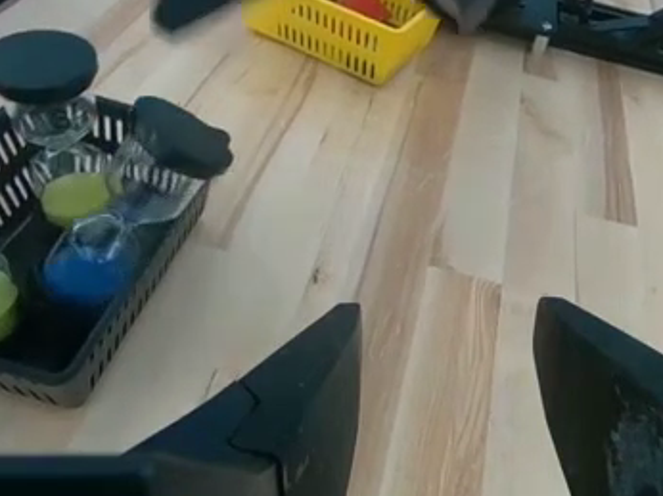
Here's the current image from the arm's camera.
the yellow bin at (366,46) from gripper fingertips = 37.1 cm
